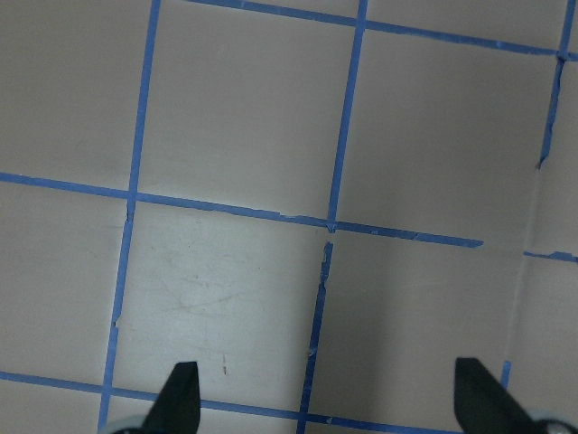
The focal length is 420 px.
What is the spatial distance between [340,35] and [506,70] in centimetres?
20.2

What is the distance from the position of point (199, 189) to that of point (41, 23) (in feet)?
0.875

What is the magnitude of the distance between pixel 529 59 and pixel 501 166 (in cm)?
13.2

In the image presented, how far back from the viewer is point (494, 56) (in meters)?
0.497

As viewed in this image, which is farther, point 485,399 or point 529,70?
point 529,70

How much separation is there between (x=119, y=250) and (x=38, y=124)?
17.7 centimetres

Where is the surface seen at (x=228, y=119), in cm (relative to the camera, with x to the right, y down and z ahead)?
(-7.5, -11.7, 49.7)

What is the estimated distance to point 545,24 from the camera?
49.6cm

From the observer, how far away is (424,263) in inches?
20.05

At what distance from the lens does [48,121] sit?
493 mm

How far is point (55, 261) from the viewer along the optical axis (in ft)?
1.646

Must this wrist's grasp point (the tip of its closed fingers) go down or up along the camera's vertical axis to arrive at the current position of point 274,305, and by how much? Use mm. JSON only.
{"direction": "down", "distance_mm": 47}

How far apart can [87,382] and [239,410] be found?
189mm

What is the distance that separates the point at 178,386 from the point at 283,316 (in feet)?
1.276

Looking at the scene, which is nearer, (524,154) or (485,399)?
(485,399)

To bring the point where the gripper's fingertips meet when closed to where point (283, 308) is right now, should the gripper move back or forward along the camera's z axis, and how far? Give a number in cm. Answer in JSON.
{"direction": "forward", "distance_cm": 34.9}

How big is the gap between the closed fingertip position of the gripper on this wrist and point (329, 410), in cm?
40.0

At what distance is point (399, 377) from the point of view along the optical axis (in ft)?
1.693

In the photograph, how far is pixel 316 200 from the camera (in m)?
0.503

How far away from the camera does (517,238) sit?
0.510 m

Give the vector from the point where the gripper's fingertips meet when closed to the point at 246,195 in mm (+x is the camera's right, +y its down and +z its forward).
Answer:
(-67, -85, 341)

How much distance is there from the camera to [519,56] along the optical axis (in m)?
0.498

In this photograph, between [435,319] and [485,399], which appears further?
[435,319]

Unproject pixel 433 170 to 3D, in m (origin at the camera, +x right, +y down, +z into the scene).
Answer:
(0.171, -0.058, 0.504)

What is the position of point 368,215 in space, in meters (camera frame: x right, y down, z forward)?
(0.092, -0.004, 0.505)
